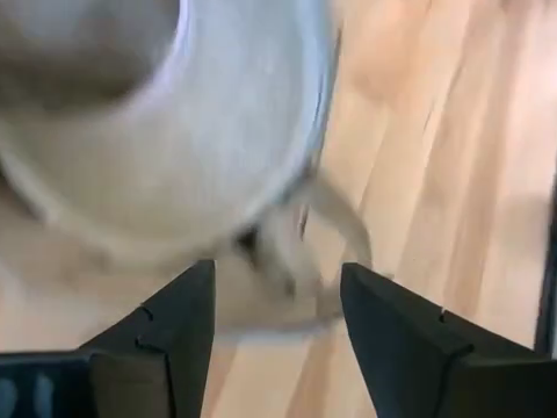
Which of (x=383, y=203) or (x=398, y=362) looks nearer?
(x=398, y=362)

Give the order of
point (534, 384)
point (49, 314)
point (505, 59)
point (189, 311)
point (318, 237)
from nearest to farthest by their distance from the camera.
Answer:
point (534, 384)
point (189, 311)
point (49, 314)
point (318, 237)
point (505, 59)

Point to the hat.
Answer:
(153,128)

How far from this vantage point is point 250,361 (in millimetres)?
246

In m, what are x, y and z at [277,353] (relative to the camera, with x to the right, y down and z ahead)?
(-0.001, 0.098, 0.255)

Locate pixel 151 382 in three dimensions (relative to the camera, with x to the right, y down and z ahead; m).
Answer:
(-0.019, 0.025, 0.053)

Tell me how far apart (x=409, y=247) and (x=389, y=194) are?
1.84 inches

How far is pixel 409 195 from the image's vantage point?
33.1 cm

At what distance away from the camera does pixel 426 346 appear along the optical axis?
0.07 meters

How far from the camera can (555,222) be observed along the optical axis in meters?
0.37

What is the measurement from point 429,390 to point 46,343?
0.20 m

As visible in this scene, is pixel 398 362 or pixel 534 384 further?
pixel 398 362

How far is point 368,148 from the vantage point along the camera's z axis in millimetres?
326

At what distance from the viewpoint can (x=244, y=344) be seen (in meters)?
0.25

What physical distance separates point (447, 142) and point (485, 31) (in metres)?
0.16

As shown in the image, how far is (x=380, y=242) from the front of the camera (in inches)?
12.10

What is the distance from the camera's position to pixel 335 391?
26.7cm

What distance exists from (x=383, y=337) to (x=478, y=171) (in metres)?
0.34
